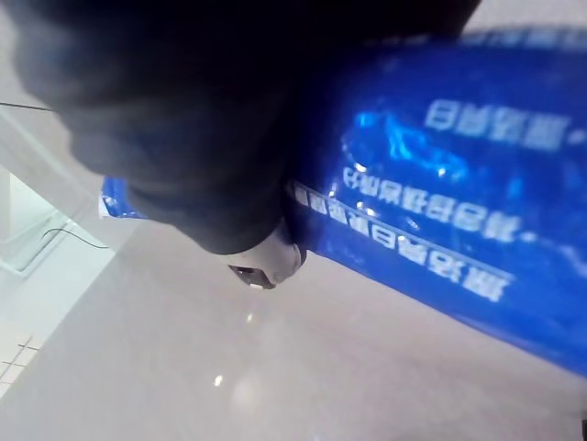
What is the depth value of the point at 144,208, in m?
0.070 m
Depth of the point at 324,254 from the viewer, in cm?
9.2 cm
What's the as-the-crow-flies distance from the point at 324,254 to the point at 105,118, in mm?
68 mm
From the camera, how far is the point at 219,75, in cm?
4.7 cm
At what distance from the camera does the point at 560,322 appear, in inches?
2.2 in
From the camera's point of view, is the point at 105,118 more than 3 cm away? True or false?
True
